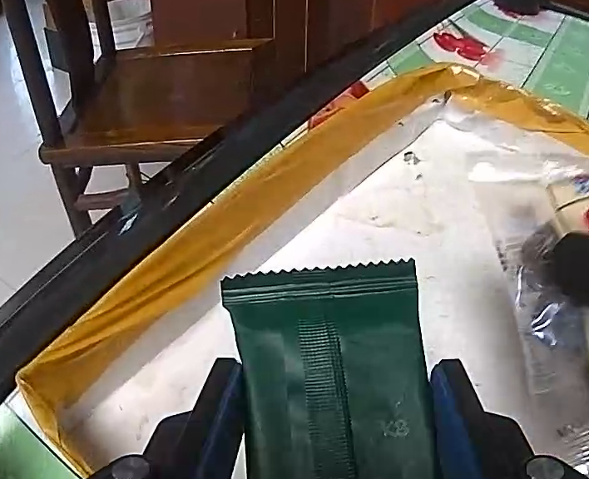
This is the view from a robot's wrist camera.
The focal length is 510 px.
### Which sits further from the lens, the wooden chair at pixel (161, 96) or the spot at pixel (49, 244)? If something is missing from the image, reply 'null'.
The spot at pixel (49, 244)

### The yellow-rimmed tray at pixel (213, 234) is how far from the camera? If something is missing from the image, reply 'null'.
19.9 cm

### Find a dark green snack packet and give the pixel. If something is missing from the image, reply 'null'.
(346, 442)

